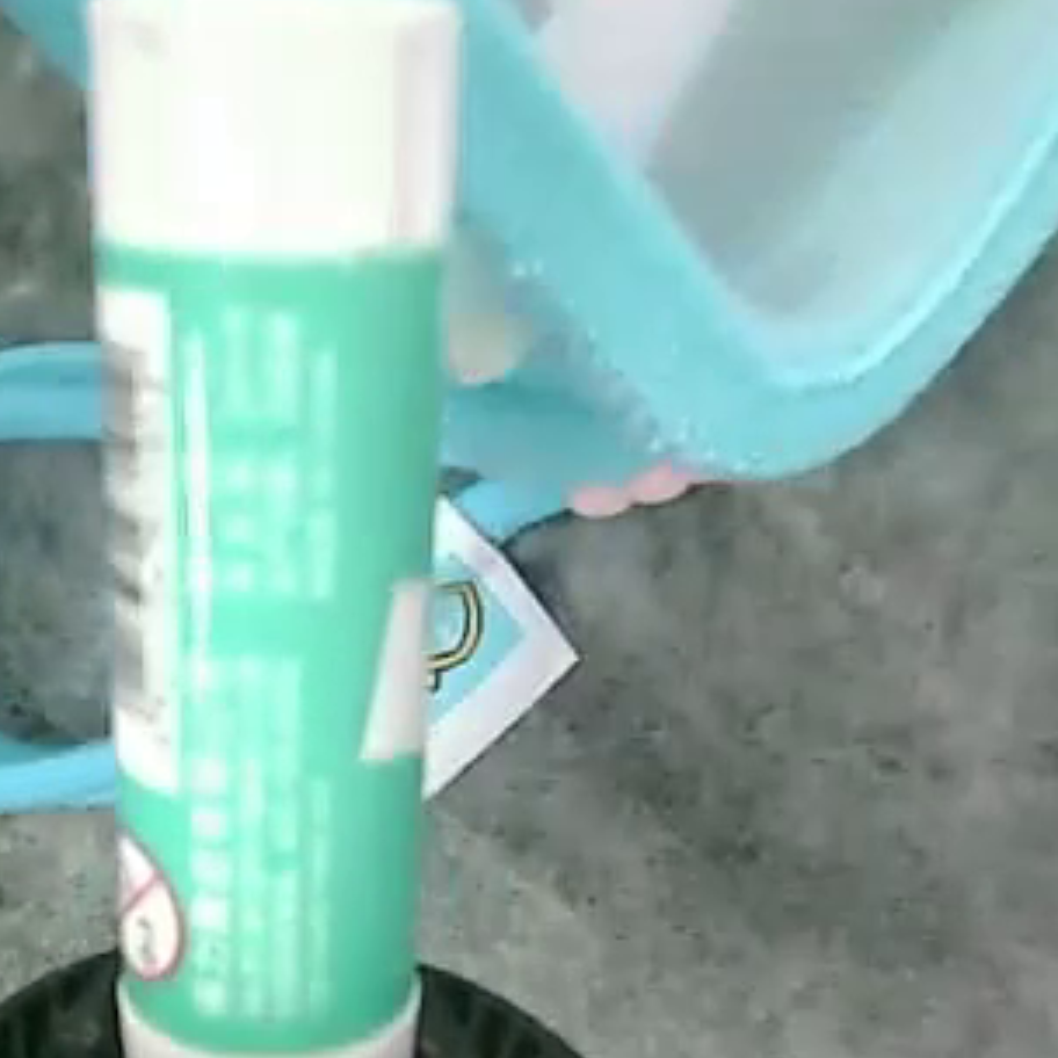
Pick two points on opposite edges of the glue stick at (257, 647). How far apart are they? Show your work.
Real size ≈ 2.0 cm
Opposite edges: (120, 647), (426, 647)
Size in pixels = 426 - 120 = 306 px
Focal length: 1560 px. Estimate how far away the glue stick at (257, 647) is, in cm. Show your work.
Distance = focal length × real size / size in pixels = 1560 × 2.0 / 306 = 10.2 cm
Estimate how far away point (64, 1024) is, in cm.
11.5
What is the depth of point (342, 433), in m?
0.091
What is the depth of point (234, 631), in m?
0.096
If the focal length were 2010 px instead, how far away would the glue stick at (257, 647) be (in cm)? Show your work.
Distance = focal length × real size / size in pixels = 2010 × 2.0 / 306 = 13.1 cm
